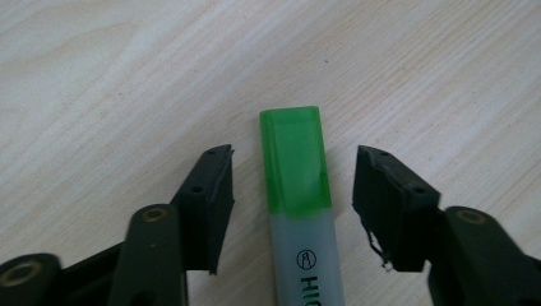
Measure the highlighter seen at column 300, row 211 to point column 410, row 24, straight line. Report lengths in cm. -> 10.1cm
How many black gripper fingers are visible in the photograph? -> Two gripper fingers.
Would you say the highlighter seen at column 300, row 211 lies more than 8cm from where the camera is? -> yes
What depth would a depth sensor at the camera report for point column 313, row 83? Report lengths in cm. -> 12.2cm
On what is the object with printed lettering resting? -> It is resting on a pale surface with a wood-grain pattern.
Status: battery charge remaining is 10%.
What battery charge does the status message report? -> The status message reports a remaining battery charge of 10%.
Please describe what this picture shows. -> The picture shows a highlighter with a green cap lying on a light wood-grain surface between the black fingers of a gripper.
